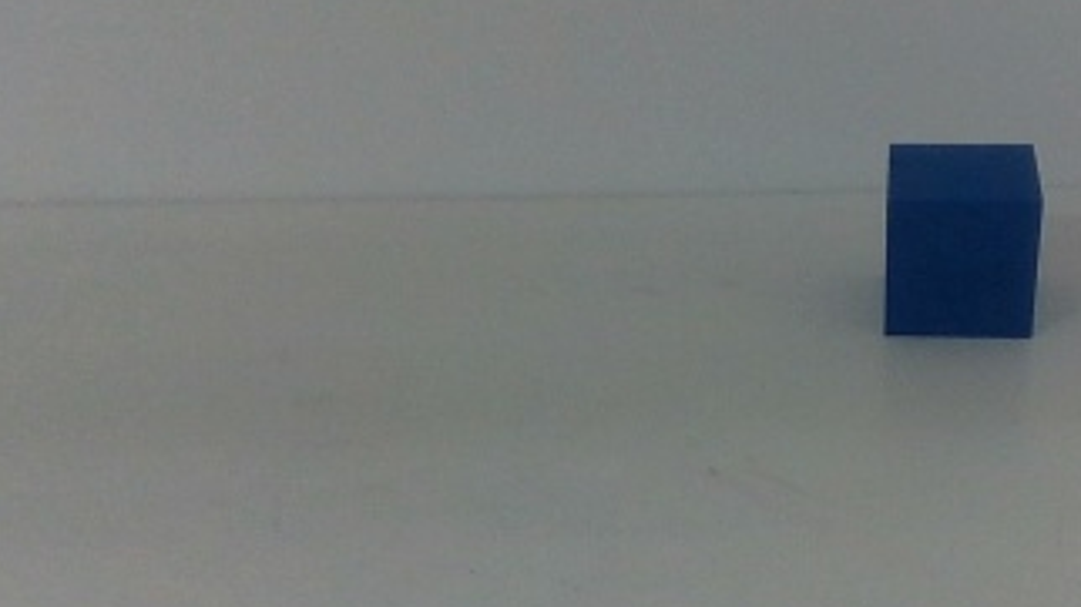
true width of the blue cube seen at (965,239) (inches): 1.9
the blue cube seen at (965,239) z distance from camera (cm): 49.6
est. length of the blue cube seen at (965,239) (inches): 2.7
